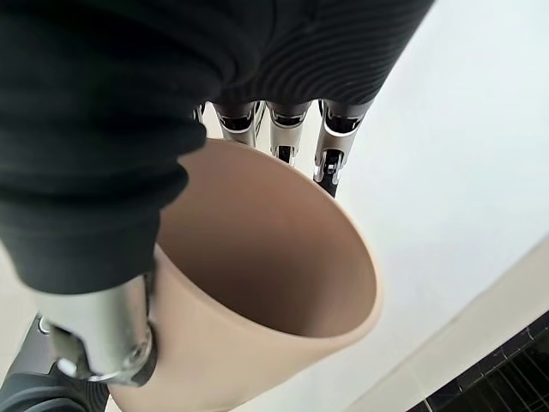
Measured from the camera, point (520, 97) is 127 millimetres away.
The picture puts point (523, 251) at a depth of 114 millimetres.
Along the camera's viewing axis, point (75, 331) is 65 millimetres out.
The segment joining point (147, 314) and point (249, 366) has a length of 33 millimetres.
